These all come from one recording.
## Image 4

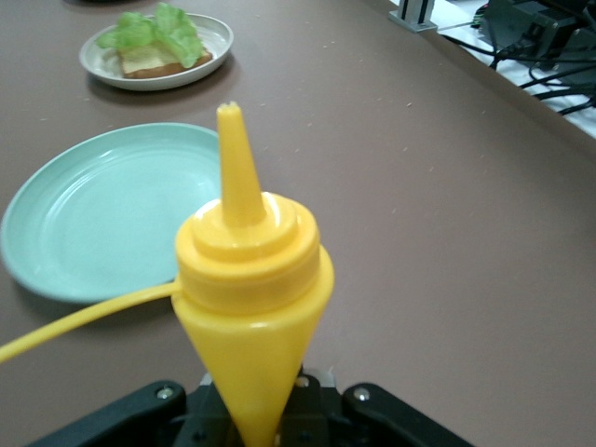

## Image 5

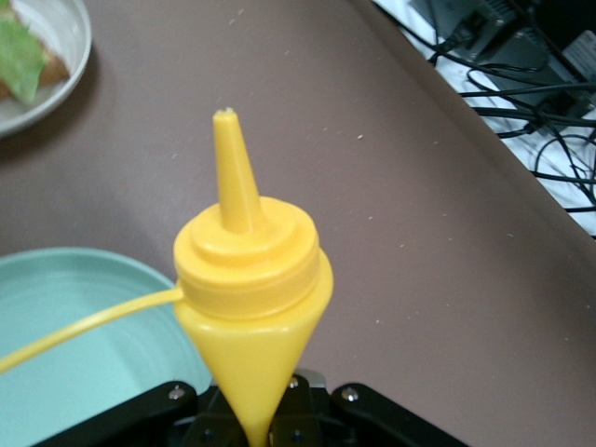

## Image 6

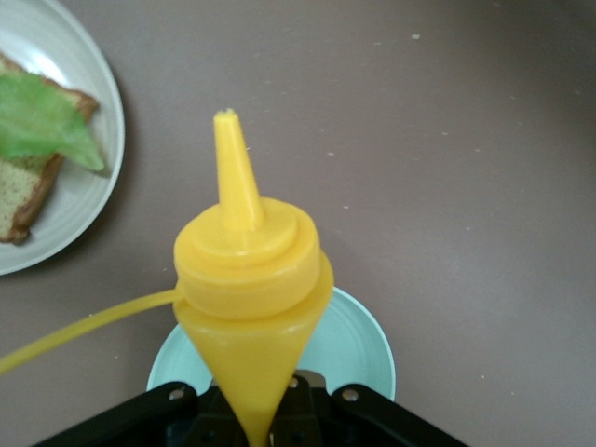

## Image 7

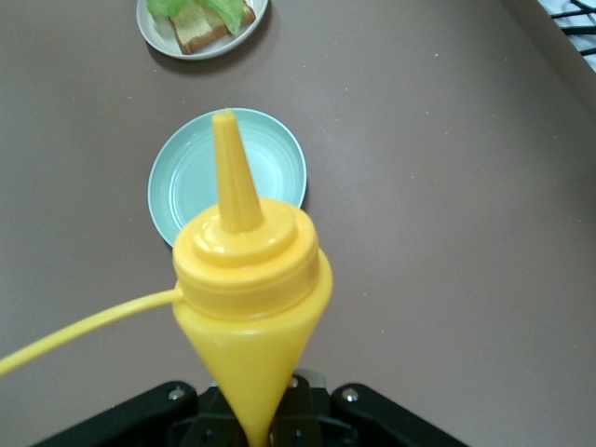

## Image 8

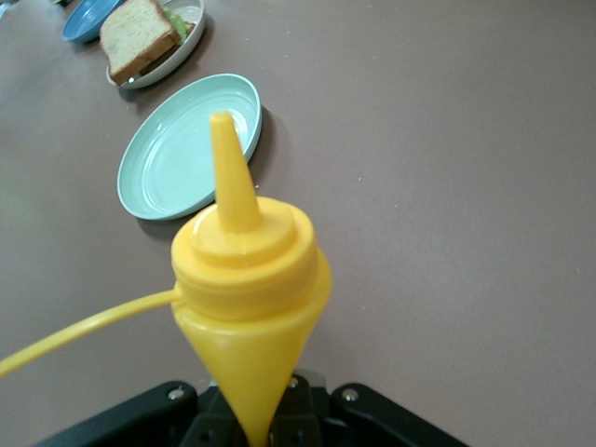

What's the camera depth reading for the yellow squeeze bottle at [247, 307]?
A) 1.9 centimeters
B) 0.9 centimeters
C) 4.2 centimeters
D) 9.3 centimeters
D
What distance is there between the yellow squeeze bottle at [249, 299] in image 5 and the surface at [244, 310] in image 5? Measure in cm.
0.4 centimeters
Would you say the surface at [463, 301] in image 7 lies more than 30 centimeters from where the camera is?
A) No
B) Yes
B
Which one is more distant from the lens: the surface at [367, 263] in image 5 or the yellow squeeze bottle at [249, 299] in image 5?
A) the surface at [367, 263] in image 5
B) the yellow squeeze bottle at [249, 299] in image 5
A
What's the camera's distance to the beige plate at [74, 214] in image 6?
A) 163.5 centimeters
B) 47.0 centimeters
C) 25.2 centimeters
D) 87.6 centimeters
C
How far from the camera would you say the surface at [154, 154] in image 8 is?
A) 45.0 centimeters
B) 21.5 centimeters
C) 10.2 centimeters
A
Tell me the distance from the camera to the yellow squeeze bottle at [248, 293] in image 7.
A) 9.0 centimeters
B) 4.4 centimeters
A
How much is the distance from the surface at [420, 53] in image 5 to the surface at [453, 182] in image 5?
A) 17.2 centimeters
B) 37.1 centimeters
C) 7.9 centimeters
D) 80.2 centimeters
A
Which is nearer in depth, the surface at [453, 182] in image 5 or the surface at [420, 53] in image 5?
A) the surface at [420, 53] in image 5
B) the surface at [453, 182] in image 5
B
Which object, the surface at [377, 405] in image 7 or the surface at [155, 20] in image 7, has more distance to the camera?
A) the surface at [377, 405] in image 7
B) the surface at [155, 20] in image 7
B
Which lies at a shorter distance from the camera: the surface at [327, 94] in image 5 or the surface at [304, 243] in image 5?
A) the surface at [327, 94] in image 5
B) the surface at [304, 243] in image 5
B
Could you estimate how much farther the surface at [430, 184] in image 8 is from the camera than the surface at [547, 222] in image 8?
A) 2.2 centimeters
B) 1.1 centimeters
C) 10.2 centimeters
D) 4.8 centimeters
D
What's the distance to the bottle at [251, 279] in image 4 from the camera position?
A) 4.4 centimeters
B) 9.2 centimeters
B
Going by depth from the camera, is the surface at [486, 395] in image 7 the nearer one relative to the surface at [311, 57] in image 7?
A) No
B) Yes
B
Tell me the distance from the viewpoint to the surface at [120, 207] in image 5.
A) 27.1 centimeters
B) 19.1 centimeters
A
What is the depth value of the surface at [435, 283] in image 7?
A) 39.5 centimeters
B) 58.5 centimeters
A
